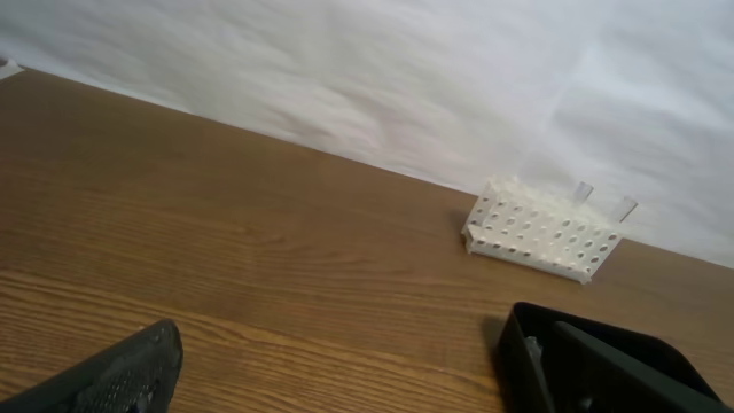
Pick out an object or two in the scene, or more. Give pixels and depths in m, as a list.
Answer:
- rack [539, 230]: 0.475 m

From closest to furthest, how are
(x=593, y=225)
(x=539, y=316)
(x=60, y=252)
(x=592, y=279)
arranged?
(x=60, y=252), (x=539, y=316), (x=593, y=225), (x=592, y=279)

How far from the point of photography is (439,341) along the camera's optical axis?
344 mm

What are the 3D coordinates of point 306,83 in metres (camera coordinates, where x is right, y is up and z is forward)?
(-0.082, 0.194, 0.579)

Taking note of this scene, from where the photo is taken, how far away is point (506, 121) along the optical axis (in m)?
0.596

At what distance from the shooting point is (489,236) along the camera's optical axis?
48.3 centimetres

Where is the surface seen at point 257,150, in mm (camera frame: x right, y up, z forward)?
(-156, 87, 572)

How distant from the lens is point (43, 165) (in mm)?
399

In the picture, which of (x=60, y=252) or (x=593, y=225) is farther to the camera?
(x=593, y=225)

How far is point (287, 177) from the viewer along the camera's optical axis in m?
0.527

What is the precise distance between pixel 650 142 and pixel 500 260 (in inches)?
13.98

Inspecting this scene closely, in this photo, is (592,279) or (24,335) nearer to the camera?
(24,335)

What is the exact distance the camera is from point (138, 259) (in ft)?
1.068

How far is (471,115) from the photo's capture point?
59.4cm

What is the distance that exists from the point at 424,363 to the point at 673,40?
0.587 metres

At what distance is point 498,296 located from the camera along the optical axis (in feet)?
1.401

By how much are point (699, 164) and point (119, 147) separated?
88.6cm

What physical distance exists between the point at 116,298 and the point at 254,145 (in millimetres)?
344
